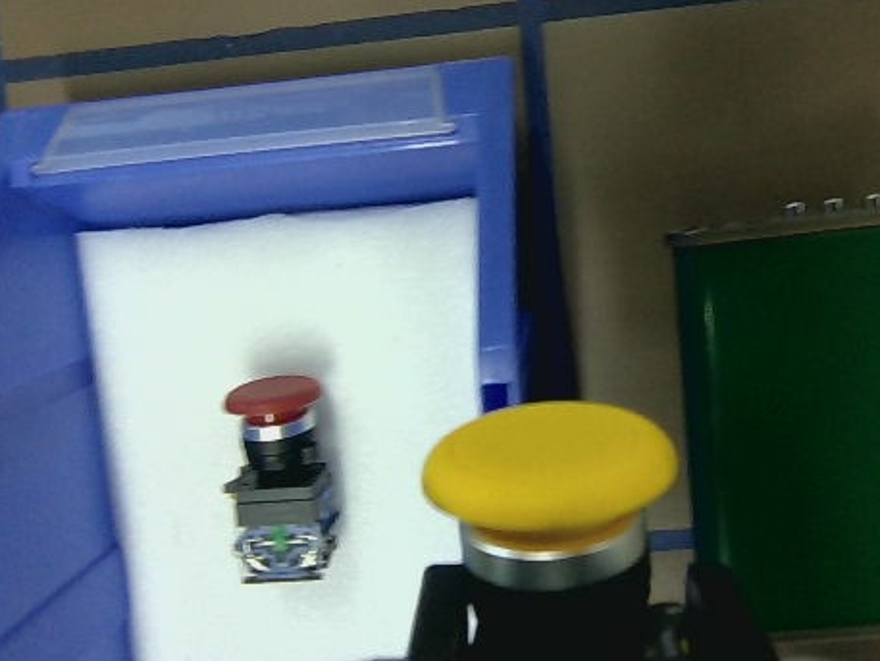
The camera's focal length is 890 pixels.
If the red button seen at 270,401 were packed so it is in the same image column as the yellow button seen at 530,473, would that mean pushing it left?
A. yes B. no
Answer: B
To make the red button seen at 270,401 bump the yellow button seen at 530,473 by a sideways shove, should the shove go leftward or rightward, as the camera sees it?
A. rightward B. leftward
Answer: A
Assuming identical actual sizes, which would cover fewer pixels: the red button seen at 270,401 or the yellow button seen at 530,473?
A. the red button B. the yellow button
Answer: A
